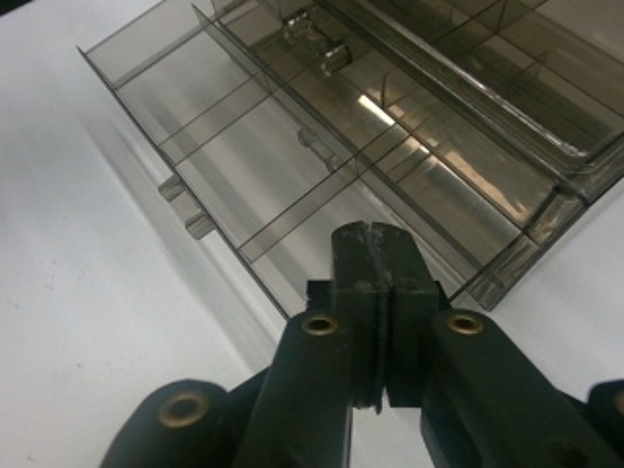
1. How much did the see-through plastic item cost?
I can't tell its price from the photo.
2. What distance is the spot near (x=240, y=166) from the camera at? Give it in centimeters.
25.1
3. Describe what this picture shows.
A dark gripper is in front of a smoky, see-through plastic organizer with dividers, which rests on a white surface.
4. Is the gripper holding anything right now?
No, its fingers look closed together with nothing visible between them.
